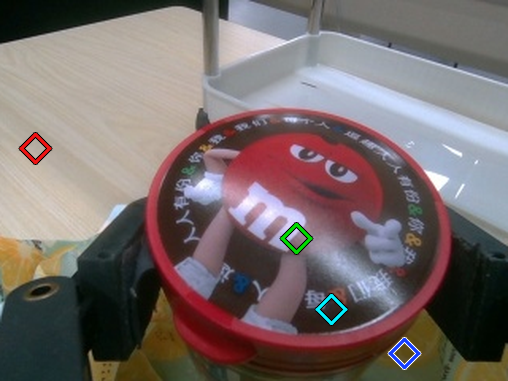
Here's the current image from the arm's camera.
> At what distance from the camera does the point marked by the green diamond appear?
Approximately 0.070 metres
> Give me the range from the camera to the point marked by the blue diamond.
Approximately 0.177 metres
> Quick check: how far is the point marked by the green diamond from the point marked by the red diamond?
Approximately 0.328 metres
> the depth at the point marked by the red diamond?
Approximately 0.316 metres
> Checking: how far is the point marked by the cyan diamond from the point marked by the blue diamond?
Approximately 0.146 metres
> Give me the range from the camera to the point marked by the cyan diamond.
Approximately 0.062 metres
